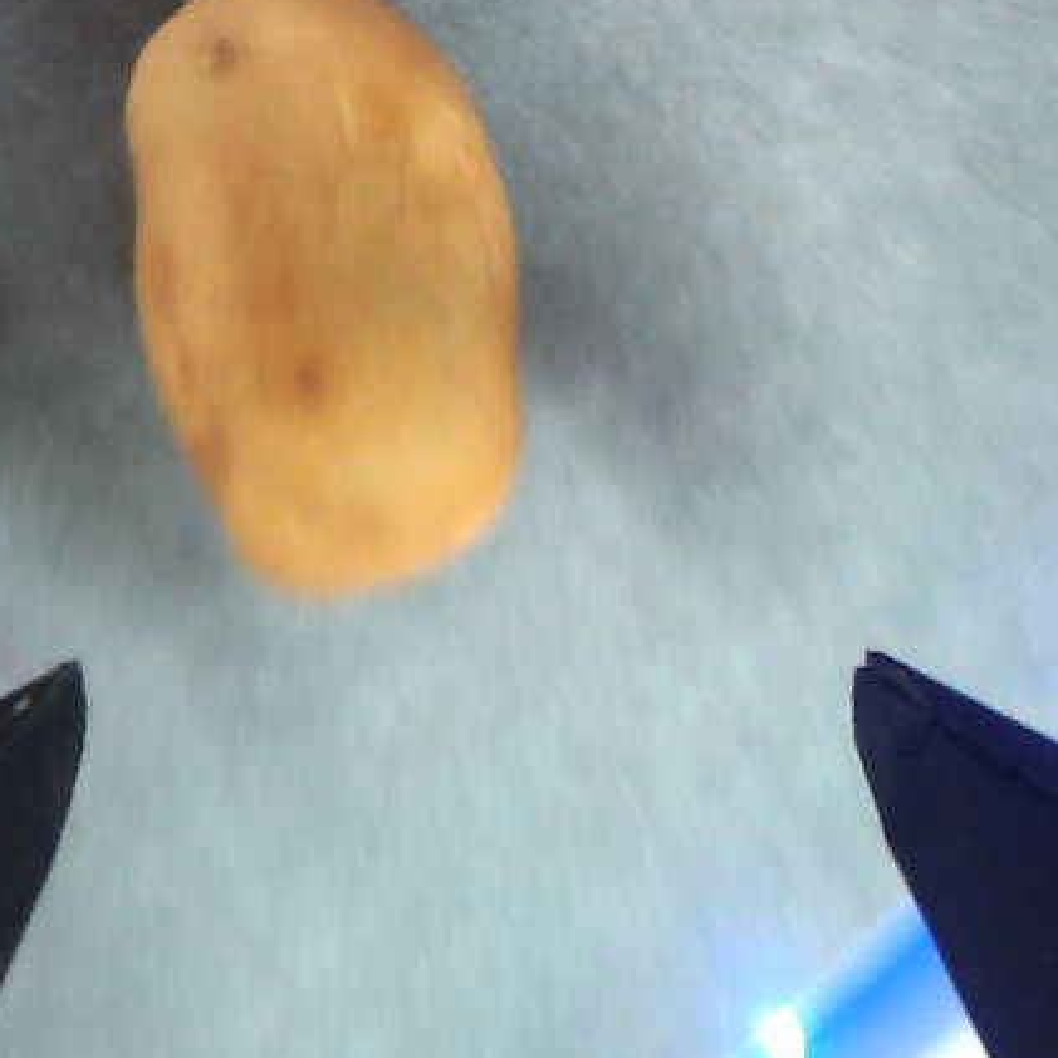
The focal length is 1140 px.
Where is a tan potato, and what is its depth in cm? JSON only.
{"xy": [322, 214], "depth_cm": 16.0}
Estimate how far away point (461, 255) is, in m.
0.164
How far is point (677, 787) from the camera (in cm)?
21.6
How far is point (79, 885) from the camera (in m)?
0.086
